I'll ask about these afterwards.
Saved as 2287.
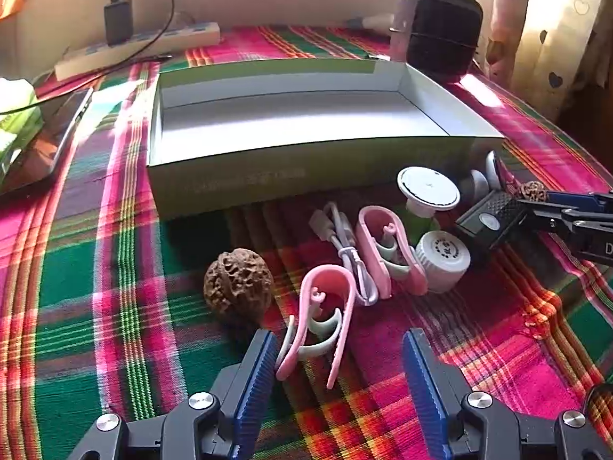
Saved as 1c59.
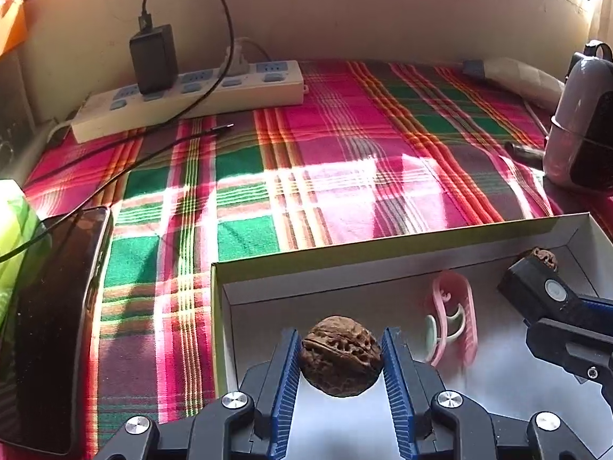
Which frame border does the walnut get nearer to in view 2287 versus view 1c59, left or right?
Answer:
left
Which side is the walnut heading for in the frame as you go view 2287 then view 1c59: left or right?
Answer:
right
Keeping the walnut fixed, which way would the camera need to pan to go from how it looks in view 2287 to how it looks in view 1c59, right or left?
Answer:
left
